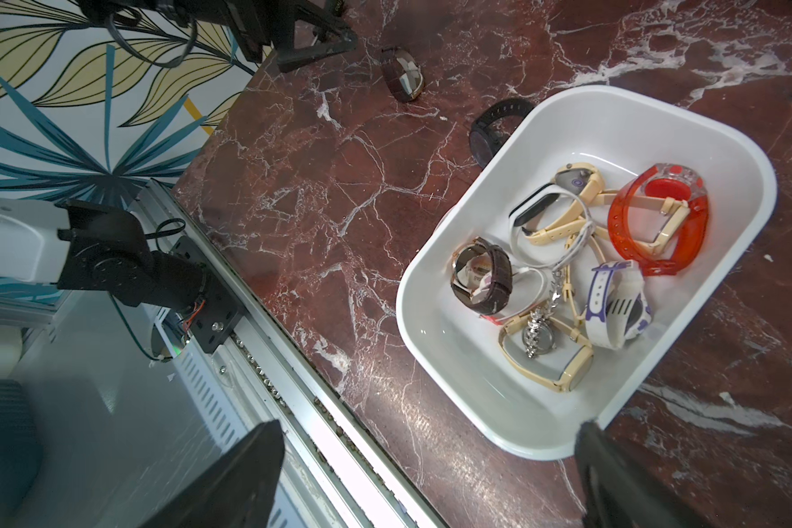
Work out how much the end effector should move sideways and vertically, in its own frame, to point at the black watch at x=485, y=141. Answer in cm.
6 right, then 6 up
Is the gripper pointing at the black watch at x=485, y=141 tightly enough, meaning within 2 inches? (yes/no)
no
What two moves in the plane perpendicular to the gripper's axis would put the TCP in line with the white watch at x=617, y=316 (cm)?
14 right, then 4 down
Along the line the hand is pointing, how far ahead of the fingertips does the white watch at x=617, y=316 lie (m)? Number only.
0.12
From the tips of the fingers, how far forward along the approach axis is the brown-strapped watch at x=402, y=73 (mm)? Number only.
352
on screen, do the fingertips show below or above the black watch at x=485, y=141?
below
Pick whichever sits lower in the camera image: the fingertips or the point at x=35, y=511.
the point at x=35, y=511
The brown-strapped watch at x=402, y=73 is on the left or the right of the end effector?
left
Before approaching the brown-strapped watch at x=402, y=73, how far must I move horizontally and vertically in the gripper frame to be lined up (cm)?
3 left, then 12 up
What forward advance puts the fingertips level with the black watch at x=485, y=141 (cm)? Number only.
24
